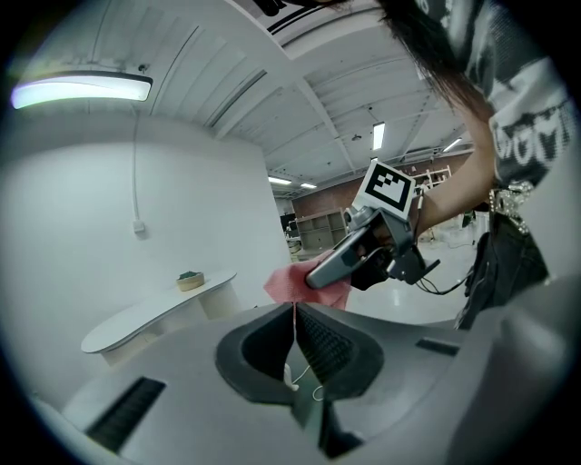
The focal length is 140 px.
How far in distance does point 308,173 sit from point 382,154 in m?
2.60

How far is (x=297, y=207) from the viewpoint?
5.71 m

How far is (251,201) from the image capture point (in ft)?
6.31

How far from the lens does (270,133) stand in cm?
206.3

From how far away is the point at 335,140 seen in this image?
2.35 meters

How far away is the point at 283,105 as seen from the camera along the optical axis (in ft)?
4.89

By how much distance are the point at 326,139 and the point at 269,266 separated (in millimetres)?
2763

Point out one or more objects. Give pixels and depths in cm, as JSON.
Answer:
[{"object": "cloth", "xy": [288, 281], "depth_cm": 16.5}]

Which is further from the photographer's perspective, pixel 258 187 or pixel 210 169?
pixel 258 187

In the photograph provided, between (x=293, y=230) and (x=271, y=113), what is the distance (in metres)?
3.48

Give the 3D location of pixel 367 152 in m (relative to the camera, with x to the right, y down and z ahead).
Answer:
(2.238, -2.342, 3.349)

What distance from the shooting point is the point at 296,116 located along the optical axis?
69.18 inches

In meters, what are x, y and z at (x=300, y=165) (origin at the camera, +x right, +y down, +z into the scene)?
(0.303, -1.936, 3.737)

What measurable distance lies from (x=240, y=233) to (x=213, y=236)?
35.9 cm

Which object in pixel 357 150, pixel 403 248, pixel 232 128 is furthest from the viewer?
pixel 357 150

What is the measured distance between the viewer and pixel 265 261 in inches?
77.39

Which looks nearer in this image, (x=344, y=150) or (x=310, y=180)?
(x=344, y=150)

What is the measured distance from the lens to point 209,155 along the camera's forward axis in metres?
1.44
